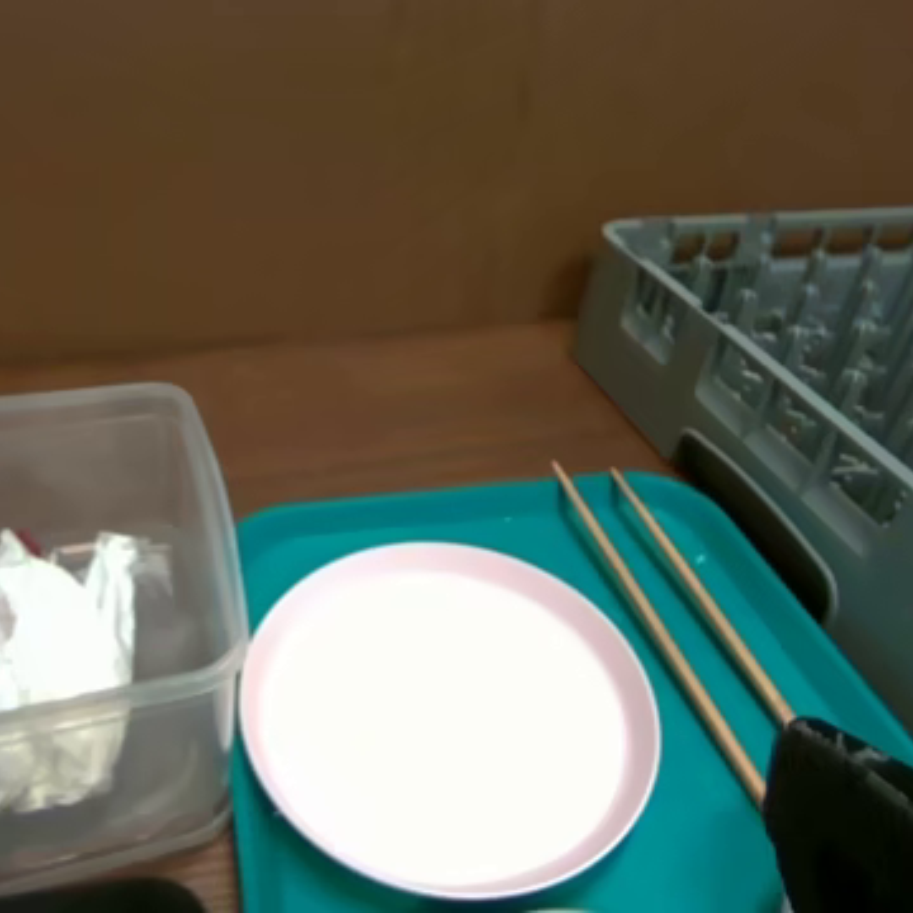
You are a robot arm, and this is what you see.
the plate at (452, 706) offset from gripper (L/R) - 0.035 metres right
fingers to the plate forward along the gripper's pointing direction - 0.220 metres
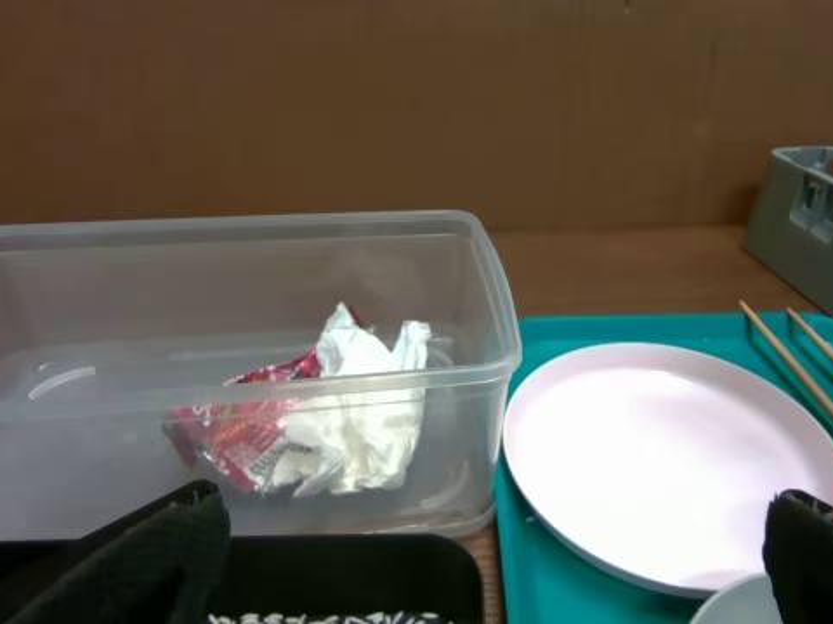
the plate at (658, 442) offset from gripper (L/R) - 0.094 metres right
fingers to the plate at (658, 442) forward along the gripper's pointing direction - 0.195 metres
